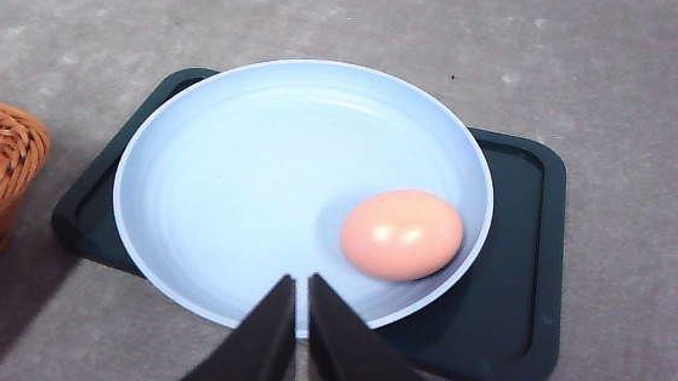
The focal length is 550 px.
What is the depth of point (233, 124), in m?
0.345
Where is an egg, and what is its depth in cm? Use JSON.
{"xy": [401, 233], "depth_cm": 25.4}
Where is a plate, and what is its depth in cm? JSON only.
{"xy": [242, 177], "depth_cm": 32.1}
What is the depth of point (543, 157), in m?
0.331
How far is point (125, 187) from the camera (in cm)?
28.7
